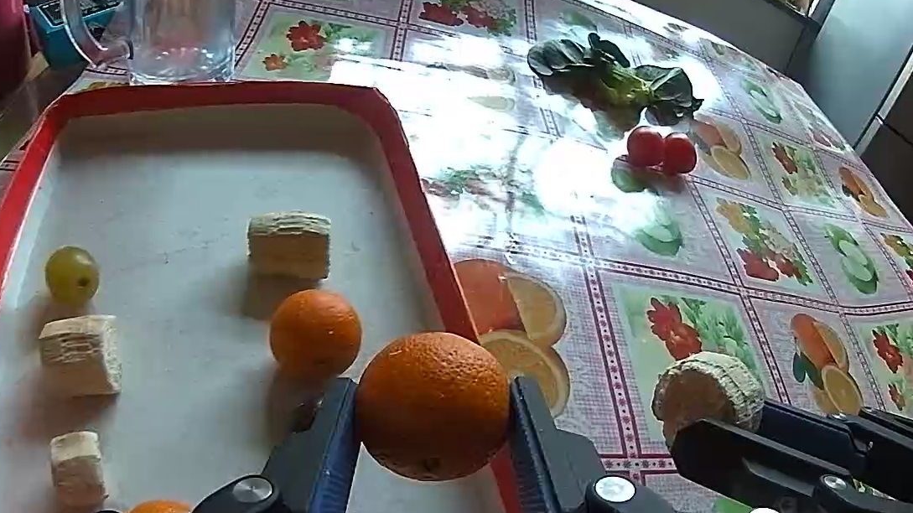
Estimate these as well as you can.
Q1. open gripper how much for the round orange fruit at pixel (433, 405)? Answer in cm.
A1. For the round orange fruit at pixel (433, 405), the width is 3.3 centimeters.

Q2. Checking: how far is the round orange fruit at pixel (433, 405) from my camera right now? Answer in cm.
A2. From the lens, the round orange fruit at pixel (433, 405) is about 10.2 centimeters away.

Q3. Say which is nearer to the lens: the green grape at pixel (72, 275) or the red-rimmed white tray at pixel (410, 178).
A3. Between the green grape at pixel (72, 275) and the red-rimmed white tray at pixel (410, 178), the lens is nearest to the green grape.

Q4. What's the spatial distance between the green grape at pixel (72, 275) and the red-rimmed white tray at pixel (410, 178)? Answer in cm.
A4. The vector from the green grape at pixel (72, 275) to the red-rimmed white tray at pixel (410, 178) has a length of 16.8 centimeters.

